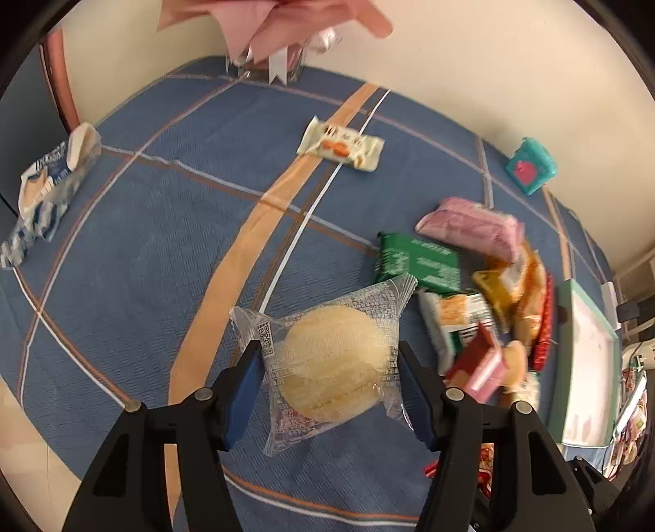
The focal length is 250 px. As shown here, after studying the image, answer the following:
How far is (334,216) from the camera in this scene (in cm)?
22.0

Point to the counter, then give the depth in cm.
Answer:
(136, 228), 17.8 cm

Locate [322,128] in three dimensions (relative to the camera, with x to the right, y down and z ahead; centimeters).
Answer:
(-0.4, -17.2, 24.6)

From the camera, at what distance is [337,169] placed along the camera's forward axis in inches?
9.65

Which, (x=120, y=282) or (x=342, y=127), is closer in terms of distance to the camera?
(x=120, y=282)

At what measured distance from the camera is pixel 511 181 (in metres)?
0.330

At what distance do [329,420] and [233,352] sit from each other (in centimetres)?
9.0

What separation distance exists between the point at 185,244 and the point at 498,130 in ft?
1.836

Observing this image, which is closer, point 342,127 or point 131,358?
point 131,358

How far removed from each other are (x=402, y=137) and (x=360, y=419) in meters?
0.337

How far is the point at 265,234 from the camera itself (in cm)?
19.9

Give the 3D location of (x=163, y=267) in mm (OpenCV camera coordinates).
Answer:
(-129, -11, 170)

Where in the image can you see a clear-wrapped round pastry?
(333, 361)

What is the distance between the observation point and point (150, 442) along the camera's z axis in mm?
47

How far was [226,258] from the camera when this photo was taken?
0.605 ft

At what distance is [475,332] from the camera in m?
0.172

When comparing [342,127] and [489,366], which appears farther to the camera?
[342,127]

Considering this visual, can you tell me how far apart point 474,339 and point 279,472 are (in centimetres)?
16.6

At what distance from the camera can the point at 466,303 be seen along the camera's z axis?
0.182 m
